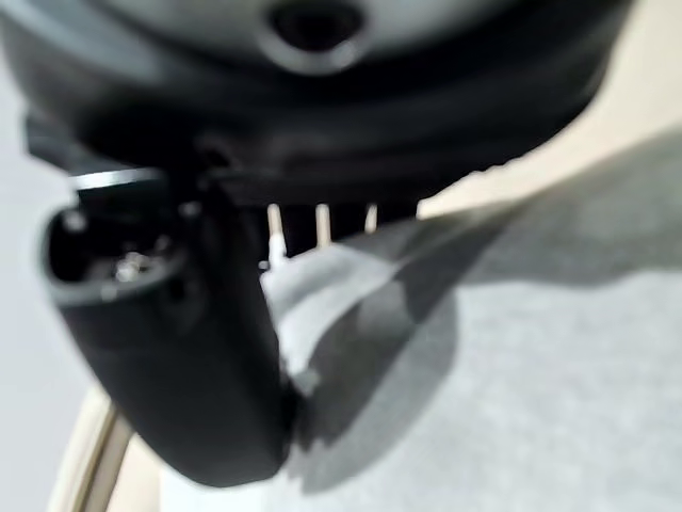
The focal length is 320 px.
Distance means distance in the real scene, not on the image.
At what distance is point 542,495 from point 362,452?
3.9 centimetres

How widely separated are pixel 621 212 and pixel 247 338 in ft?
0.316

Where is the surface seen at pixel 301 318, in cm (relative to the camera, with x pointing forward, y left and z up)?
(11.0, 1.3, -1.7)

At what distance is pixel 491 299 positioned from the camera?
8.3 cm

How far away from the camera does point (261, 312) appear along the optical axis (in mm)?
75

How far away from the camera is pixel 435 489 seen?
0.071 meters

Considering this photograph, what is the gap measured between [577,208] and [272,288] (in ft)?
0.310

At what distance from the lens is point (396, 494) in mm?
73

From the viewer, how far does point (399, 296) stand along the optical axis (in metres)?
0.094

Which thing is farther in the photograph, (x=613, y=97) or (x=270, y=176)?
(x=613, y=97)

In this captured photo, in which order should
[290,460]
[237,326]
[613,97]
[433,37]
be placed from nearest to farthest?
[433,37] < [237,326] < [290,460] < [613,97]

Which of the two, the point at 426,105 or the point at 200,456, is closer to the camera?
the point at 426,105

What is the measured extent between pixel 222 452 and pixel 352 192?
73mm

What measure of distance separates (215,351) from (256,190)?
1.34 inches

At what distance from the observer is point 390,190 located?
0.243 ft

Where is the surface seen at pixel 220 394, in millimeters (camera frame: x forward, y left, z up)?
(71, 26, -28)

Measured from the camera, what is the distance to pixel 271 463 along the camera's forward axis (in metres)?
0.091

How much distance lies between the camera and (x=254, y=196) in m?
0.070

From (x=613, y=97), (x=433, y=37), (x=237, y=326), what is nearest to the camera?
(x=433, y=37)

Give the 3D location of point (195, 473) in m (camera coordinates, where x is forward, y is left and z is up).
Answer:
(0.086, 0.039, -0.055)

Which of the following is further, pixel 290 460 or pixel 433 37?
pixel 290 460

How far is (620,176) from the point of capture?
8.7 cm

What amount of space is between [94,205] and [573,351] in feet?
0.330
